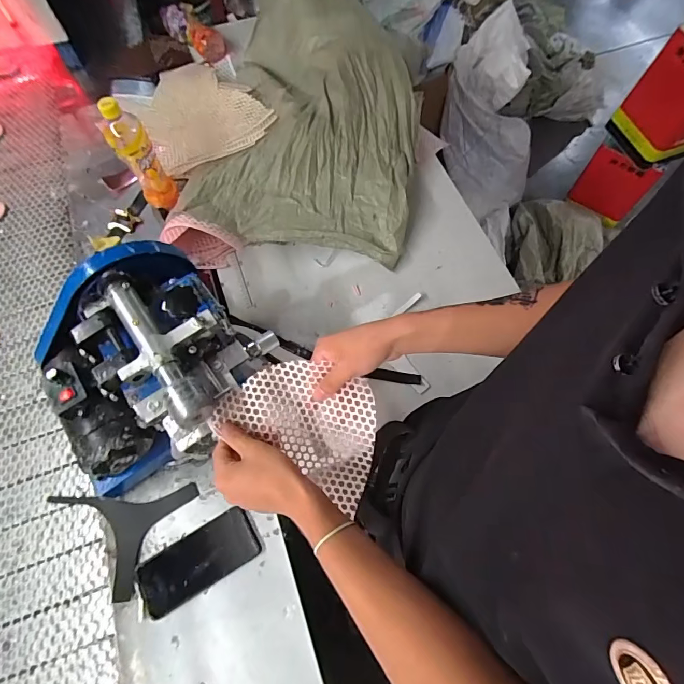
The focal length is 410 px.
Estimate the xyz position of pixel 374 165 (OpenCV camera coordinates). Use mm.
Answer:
(64, -348, 801)

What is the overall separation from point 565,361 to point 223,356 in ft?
1.26

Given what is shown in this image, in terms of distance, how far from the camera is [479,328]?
44.4cm

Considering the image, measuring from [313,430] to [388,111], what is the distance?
69.0 centimetres

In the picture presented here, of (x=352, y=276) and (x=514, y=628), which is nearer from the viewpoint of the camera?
(x=514, y=628)

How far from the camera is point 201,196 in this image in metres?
0.72

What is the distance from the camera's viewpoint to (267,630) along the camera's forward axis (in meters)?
0.56

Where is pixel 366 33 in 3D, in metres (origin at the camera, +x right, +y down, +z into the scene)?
(0.052, -0.656, 0.866)

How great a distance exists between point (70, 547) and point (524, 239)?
144.8 centimetres

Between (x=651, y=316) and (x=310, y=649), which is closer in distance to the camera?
(x=651, y=316)

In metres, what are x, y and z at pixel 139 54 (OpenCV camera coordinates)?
(-0.504, -0.716, 1.016)

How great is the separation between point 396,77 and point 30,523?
104.0 centimetres

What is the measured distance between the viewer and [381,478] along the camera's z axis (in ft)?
1.61

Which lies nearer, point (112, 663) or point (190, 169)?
point (112, 663)

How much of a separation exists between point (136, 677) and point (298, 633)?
0.21 m

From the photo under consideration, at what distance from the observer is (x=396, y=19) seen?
1237 mm

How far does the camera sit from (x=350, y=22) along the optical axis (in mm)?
881

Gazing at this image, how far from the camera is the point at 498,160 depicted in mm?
1518

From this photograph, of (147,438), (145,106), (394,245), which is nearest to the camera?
(147,438)

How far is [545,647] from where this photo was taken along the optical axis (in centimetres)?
21.1

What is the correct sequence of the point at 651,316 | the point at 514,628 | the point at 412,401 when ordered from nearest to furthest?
the point at 651,316 → the point at 514,628 → the point at 412,401

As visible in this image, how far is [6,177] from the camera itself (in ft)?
2.92

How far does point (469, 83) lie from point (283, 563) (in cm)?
163.3
